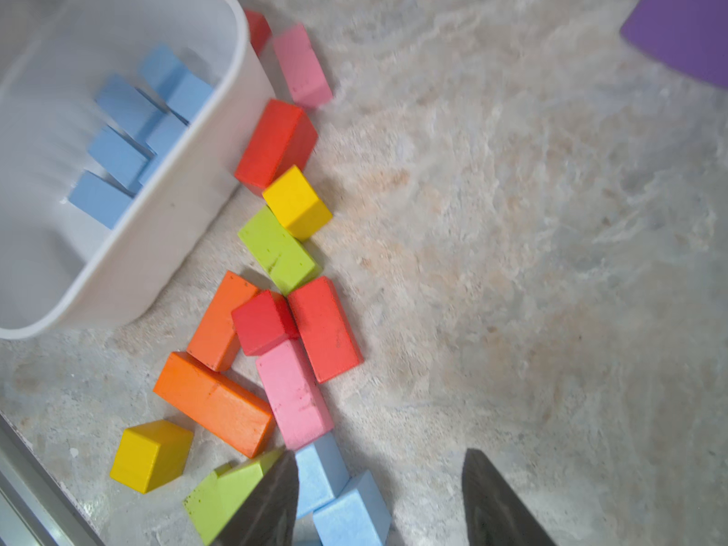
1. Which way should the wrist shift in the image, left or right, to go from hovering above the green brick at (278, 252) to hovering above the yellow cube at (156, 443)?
Left.
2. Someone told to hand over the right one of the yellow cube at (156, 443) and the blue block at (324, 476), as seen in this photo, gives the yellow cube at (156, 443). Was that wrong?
Yes.
